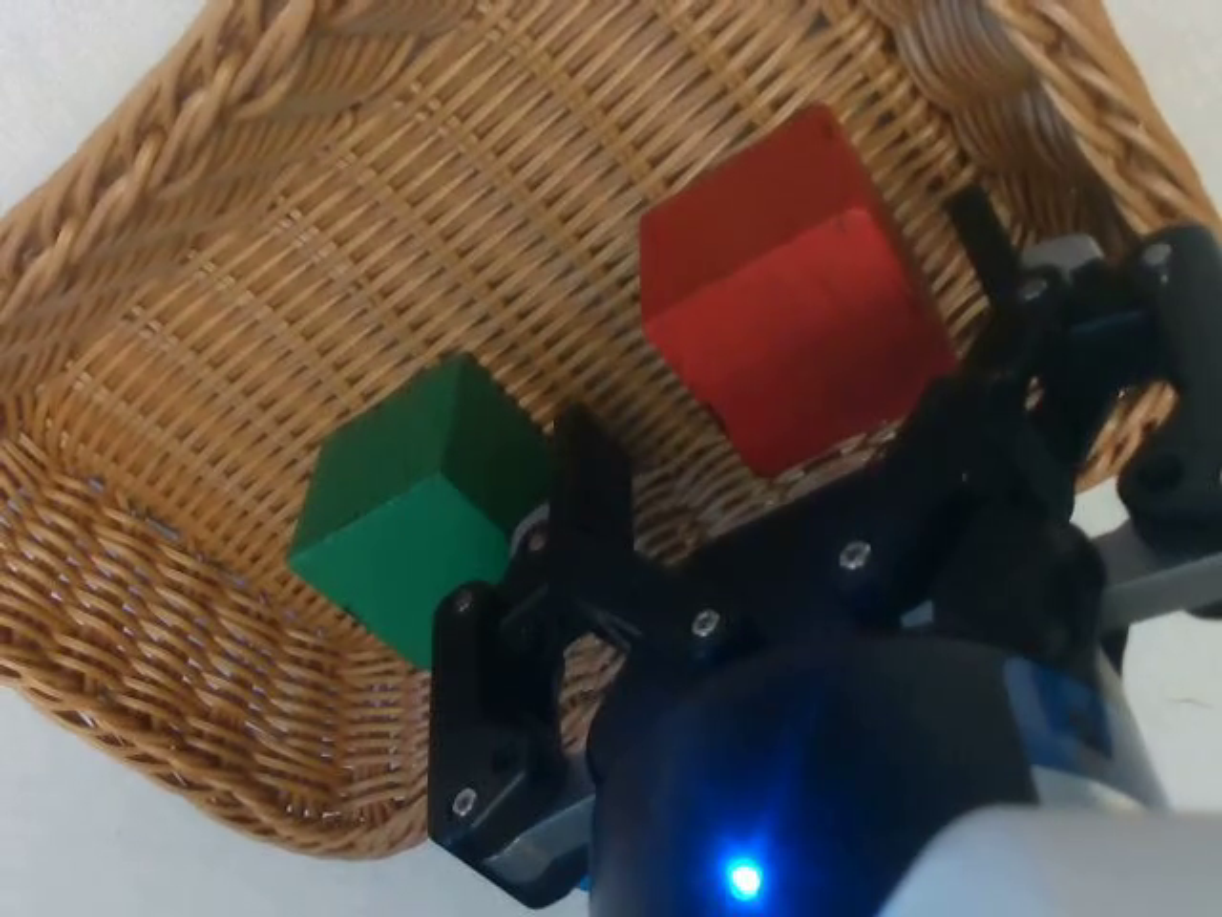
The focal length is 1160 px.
Measured across, the red block near (793, 287) comes to 5.2 cm.
The camera is separated from the green block near (421, 503) by 26.5 cm.
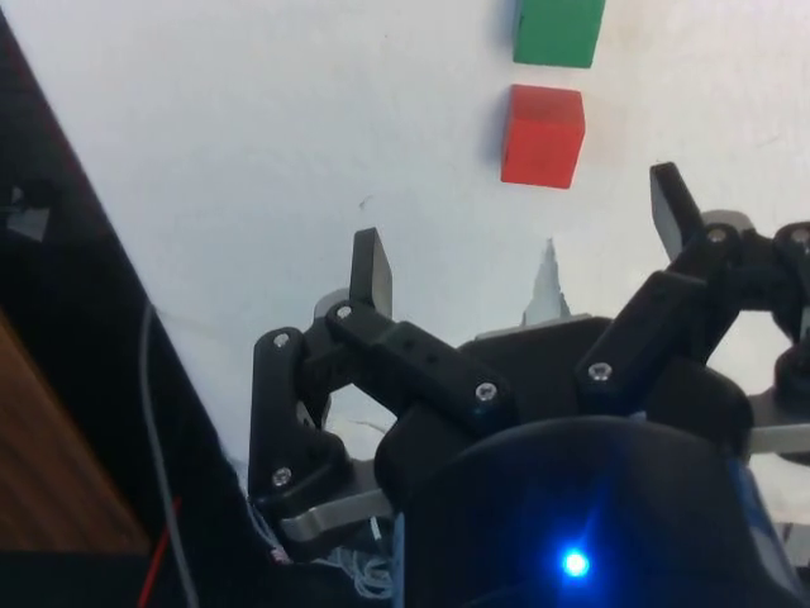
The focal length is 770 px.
The camera is separated from the red block near (544, 137) by 50.8 cm.
